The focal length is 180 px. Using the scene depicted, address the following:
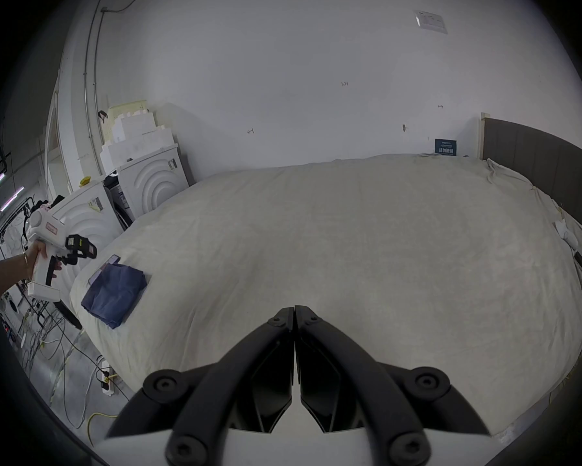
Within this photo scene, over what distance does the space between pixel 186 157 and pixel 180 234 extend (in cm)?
112.9

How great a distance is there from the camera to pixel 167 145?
43.56 inches

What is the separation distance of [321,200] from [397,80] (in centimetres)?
94.9

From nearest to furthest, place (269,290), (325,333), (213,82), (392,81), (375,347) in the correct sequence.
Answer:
1. (325,333)
2. (375,347)
3. (269,290)
4. (392,81)
5. (213,82)

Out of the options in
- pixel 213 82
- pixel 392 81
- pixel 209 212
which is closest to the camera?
pixel 209 212

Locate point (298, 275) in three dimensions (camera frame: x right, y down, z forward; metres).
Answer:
(0.013, 0.072, 0.313)

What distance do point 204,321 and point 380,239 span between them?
358mm

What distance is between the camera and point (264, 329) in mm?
80

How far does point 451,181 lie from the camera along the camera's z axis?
0.497 meters

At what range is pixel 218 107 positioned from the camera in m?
1.035

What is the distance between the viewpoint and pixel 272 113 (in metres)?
1.001

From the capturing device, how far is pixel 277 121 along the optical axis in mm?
1022

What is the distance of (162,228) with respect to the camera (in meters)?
0.601

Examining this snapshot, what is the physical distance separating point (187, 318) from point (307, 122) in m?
1.127

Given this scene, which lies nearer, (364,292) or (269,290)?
(364,292)

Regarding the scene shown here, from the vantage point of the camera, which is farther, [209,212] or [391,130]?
[391,130]

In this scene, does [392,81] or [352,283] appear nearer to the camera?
[352,283]

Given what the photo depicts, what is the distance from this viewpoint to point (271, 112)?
99.9 centimetres

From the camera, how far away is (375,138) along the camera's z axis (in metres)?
0.941

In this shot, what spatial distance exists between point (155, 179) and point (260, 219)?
99.7 cm

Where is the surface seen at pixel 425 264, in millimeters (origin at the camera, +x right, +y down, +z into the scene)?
(236, 57, 264)

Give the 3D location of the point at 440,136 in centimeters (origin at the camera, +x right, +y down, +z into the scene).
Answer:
(93.5, -60.4, 79.2)

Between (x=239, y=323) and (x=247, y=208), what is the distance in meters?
0.408
